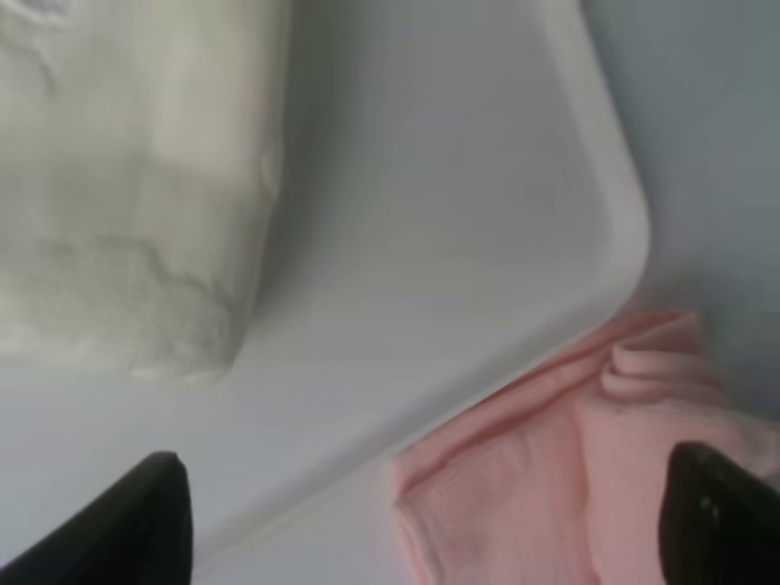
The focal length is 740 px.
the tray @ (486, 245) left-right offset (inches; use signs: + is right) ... 1.1
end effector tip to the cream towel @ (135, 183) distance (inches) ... 3.2
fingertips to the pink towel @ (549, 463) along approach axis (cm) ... 11.7
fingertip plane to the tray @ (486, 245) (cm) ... 13.4
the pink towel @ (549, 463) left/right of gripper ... right
